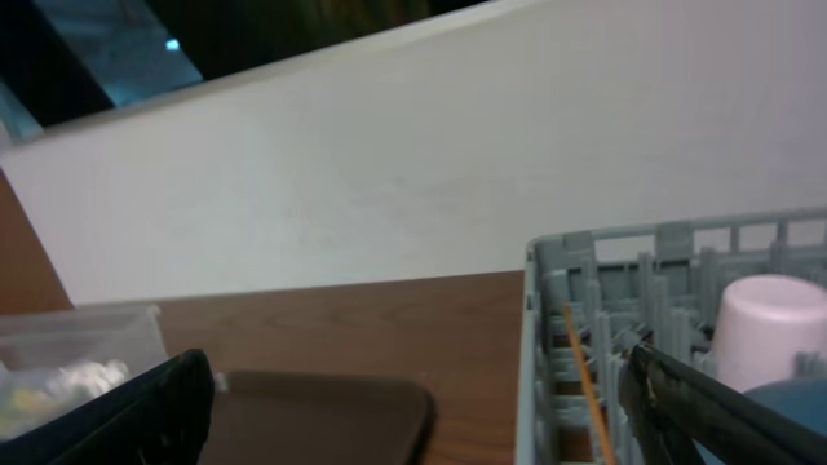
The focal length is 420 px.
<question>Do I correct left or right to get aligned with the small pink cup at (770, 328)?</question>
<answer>right</answer>
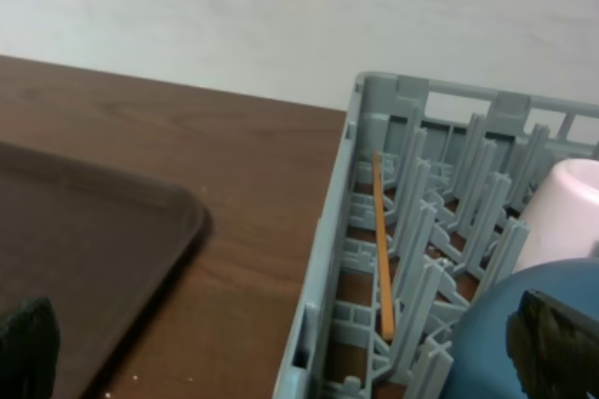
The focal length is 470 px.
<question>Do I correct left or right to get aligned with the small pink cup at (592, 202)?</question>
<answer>right</answer>
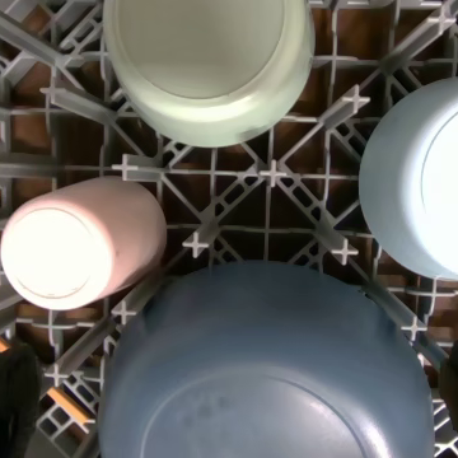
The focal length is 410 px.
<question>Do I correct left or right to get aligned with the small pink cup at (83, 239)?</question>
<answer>left</answer>
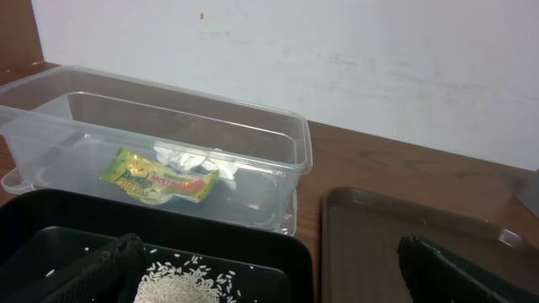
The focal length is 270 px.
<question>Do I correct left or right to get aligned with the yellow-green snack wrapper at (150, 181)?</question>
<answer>left</answer>
